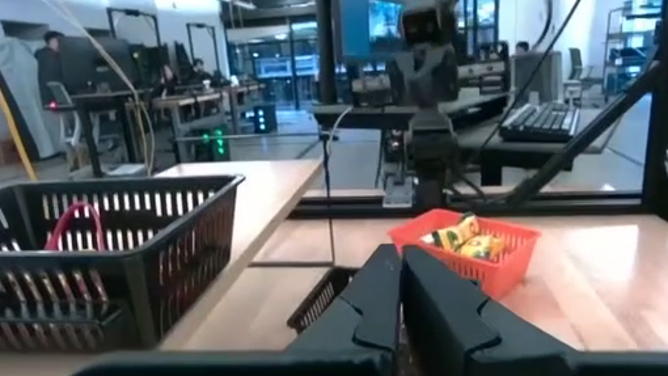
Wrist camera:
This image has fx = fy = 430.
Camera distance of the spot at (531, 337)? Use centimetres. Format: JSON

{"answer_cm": 6.0}

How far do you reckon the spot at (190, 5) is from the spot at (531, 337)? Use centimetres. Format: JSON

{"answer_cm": 494.5}

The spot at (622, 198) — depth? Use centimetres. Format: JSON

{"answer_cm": 69.5}

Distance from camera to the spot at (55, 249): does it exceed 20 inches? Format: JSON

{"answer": false}

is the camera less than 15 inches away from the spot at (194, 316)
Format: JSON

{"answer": true}

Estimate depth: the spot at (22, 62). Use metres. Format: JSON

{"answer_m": 3.710}

